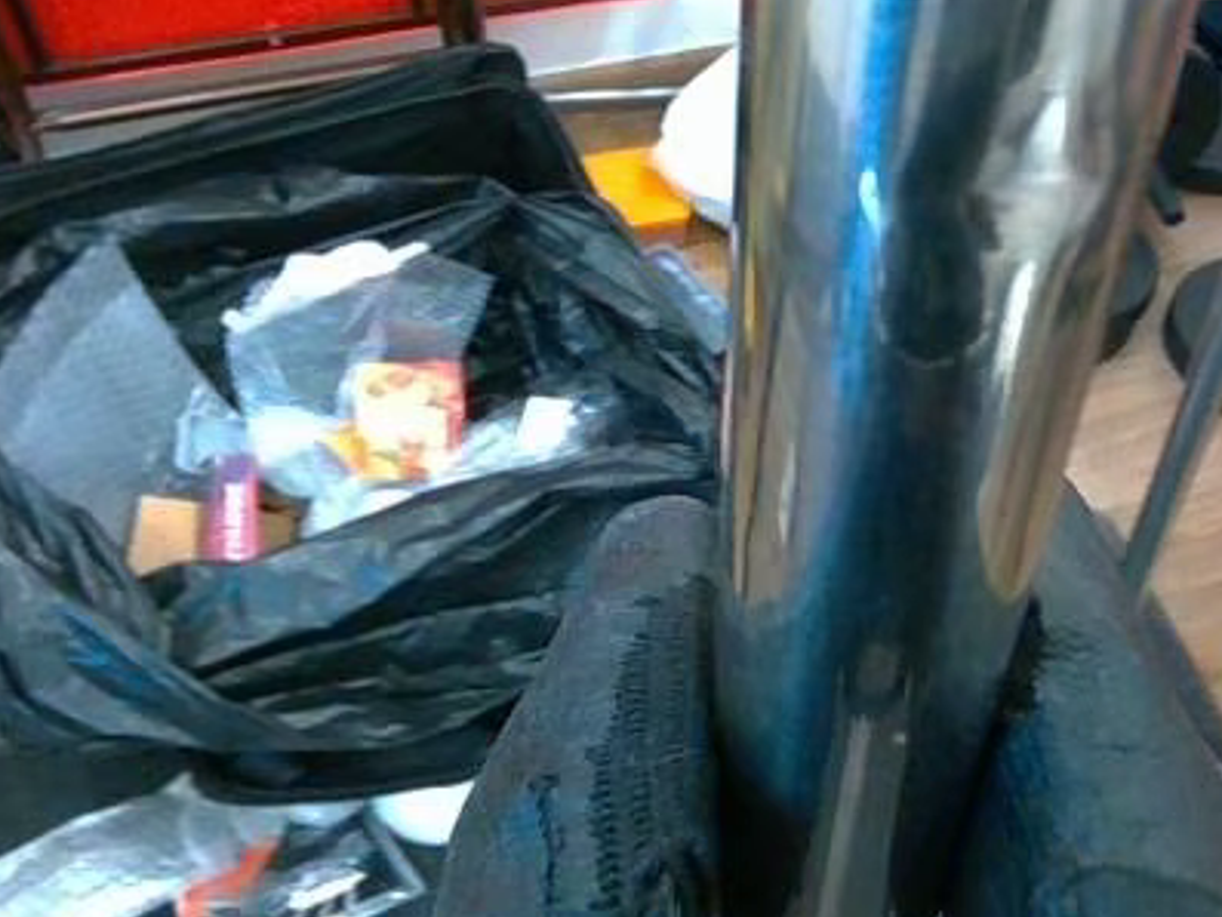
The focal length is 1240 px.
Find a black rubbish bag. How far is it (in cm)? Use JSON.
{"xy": [352, 660], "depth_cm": 71.4}
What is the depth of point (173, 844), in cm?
77.3
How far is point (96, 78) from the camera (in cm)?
104.0
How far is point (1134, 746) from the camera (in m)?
0.065
